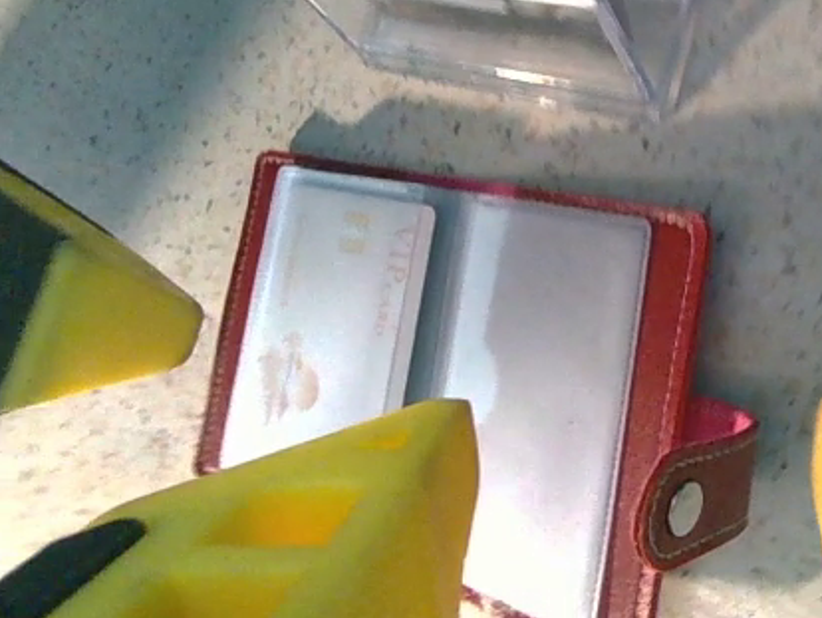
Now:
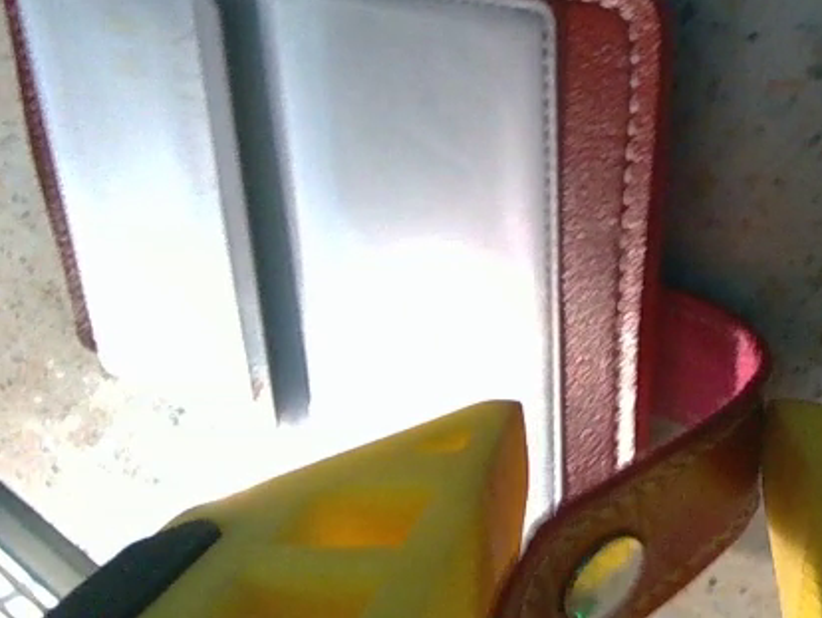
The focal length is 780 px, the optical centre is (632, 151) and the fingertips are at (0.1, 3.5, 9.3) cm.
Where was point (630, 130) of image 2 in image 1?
[683, 296]
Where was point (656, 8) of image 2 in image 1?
[706, 230]
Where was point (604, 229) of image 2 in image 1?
[662, 353]
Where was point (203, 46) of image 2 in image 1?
[417, 237]
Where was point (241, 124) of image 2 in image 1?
[427, 286]
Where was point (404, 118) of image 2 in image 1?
[548, 285]
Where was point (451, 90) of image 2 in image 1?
[581, 270]
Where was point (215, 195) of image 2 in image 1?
[393, 332]
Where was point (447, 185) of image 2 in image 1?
[568, 327]
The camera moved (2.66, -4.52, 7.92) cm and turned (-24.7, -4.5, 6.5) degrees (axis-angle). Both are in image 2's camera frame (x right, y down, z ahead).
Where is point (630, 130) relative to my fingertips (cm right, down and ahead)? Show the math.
Match in image 1: (683, 296)
Lens distortion: small
With the camera's turn undone = (683, 296) rotated by (24.7, 4.5, -6.5) degrees = (744, -56)
Parallax in y = -56 - 130 = -186 px
Pixels from centre = -56 - 151 = -207 px
Depth = (focal length * move down - pixels from centre * move ahead) / parallax = (780 * (-4.52) - (-207) * 7.92) / (-186) = (-3525.6 - (-1639.44)) / (-186) = -1886.16 / (-186) = 10.1 cm
Right of the camera = (x - centre x) * depth / focal length = (630 - 632) * 10.1 / 780 = 0.0 cm
Down from the camera = (y - centre y) * depth / focal length = (130 - 151) * 10.1 / 780 = -0.3 cm
From the fingertips = (right, down, depth) - fingertips = (0.0, -0.3, 10.1) - (0.1, 3.5, 9.3) = (-0.1, -3.8, 0.8) cm
Between the fingers? no
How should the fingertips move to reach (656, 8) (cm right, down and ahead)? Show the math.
Match in image 1: (706, 230)
Lens distortion: small
With the camera's turn undone = (706, 230) rotated by (24.7, 4.5, -6.5) degrees = (764, -130)
Parallax in y = -130 - 8 = -138 px
Pixels from centre = -130 - 151 = -281 px
Depth = (focal length * move down - pixels from centre * move ahead) / parallax = (780 * (-4.52) - (-281) * 7.92) / (-138) = (-3525.6 - (-2225.52)) / (-138) = -1300.08 / (-138) = 9.4 cm
Right of the camera = (x - centre x) * depth / focal length = (656 - 632) * 9.4 / 780 = 0.3 cm
Down from the camera = (y - centre y) * depth / focal length = (8 - 151) * 9.4 / 780 = -1.7 cm
From the fingertips = (right, down, depth) - fingertips = (0.3, -1.7, 9.4) - (0.1, 3.5, 9.3) = (0.2, -5.2, 0.1) cm
Between the fingers? no
